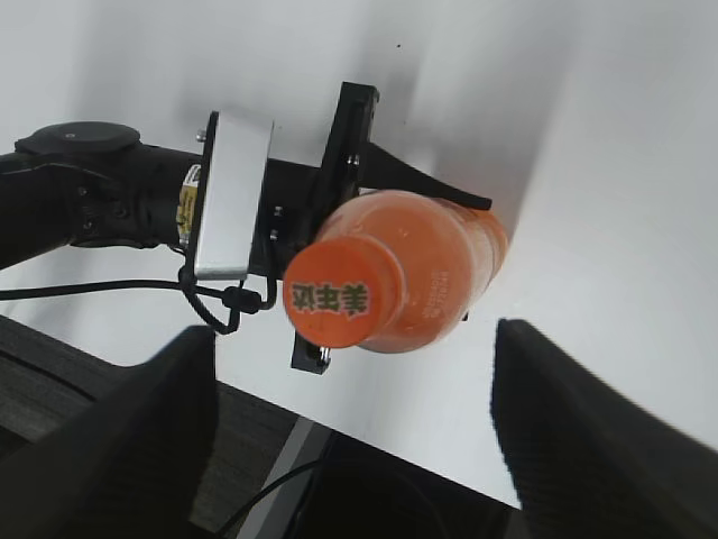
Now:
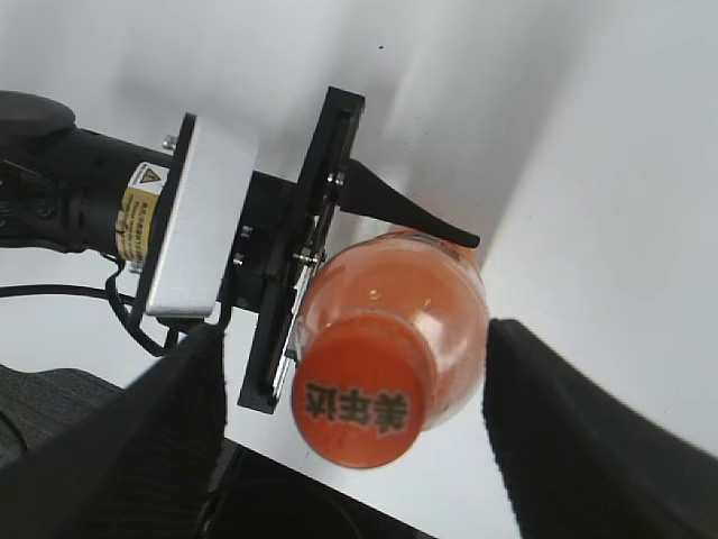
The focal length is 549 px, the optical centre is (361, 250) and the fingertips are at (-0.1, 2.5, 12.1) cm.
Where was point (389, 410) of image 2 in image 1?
[354, 297]
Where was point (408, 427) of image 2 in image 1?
[370, 310]
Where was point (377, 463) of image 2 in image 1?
[350, 342]
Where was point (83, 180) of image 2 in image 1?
[147, 183]
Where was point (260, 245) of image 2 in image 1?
[291, 221]
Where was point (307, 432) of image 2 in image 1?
[297, 322]
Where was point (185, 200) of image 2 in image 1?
[215, 180]
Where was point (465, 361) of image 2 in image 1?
[439, 280]
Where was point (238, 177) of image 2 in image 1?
[255, 157]
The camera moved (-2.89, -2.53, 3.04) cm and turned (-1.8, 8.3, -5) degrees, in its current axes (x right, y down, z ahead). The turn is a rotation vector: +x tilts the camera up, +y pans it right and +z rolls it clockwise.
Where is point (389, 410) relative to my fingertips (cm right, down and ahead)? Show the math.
Match in image 1: (354, 297)
Lens distortion: small
Without the rotation = (354, 297) rotated by (1.8, -8.3, 5) degrees = (271, 276)
Parallax in y = 276 − 410 = -134 px
Pixels from centre = 276 − 250 = 26 px
Depth = (focal length × move down − pixels from centre × move ahead) ÷ parallax = (549 × (-2.53) − 26 × 3.04) ÷ (-134) = (-1388.97 − 79.04) ÷ (-134) = -1468.01 ÷ (-134) = 11.0 cm
Right of the camera = (x − centre x) × depth ÷ focal length = (389 − 361) × 11.0 ÷ 549 = 0.6 cm
Down from the camera = (y − centre y) × depth ÷ focal length = (410 − 250) × 11.0 ÷ 549 = 3.2 cm
Offset = (right, down, depth) − fingertips = (0.6, 3.2, 11.0) − (-0.1, 2.5, 12.1) = (0.7, 0.7, -1.1) cm
Would the fingertips close on that exact spot? yes
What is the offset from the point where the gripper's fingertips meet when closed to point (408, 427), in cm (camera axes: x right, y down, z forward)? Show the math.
Match in image 1: (370, 310)
Lens distortion: small
Without the rotation = (370, 310) rotated by (1.8, -8.3, 5) degrees = (286, 290)
Parallax in y = 290 − 427 = -137 px
Pixels from centre = 290 − 250 = 40 px
Depth = (focal length × move down − pixels from centre × move ahead) ÷ parallax = (549 × (-2.53) − 40 × 3.04) ÷ (-137) = (-1388.97 − 121.6) ÷ (-137) = -1510.57 ÷ (-137) = 11.0 cm
Right of the camera = (x − centre x) × depth ÷ focal length = (408 − 361) × 11.0 ÷ 549 = 0.9 cm
Down from the camera = (y − centre y) × depth ÷ focal length = (427 − 250) × 11.0 ÷ 549 = 3.5 cm
Offset = (right, down, depth) − fingertips = (0.9, 3.5, 11.0) − (-0.1, 2.5, 12.1) = (1.0, 1.0, -1.1) cm
Would the fingertips close on that exact spot? yes
